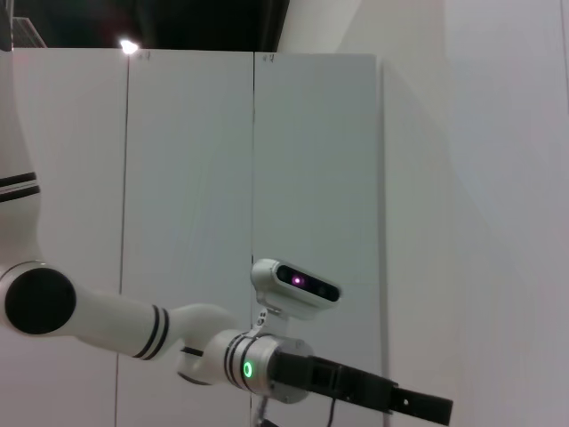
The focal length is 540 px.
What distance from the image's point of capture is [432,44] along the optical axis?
117.1 centimetres

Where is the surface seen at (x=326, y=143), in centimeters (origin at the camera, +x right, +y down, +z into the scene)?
(10.0, -19.7, 147.1)

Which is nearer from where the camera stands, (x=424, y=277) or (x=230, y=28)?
(x=424, y=277)

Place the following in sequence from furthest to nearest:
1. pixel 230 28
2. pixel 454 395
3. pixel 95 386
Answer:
pixel 230 28, pixel 95 386, pixel 454 395

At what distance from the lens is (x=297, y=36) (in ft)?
9.196

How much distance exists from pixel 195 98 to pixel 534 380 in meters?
1.082

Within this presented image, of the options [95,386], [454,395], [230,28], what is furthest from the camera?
[230,28]

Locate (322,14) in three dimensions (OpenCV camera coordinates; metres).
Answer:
(0.131, -0.824, 2.222)

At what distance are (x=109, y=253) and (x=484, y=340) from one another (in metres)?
0.957

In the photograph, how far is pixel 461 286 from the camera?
1021 millimetres

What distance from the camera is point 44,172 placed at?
4.765 ft

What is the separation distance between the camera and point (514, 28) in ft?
2.843

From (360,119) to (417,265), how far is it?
464mm

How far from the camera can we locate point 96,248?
143.2cm

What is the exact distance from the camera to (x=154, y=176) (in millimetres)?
1456

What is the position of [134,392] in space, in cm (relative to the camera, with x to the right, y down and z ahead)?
(-39.8, 45.4, 139.0)

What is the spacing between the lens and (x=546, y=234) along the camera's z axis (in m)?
0.780

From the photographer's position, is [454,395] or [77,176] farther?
[77,176]

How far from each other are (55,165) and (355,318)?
897 millimetres

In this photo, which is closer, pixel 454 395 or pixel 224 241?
pixel 454 395

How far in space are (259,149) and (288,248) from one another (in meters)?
0.282

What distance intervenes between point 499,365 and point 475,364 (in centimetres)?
7.9

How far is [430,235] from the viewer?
3.800ft
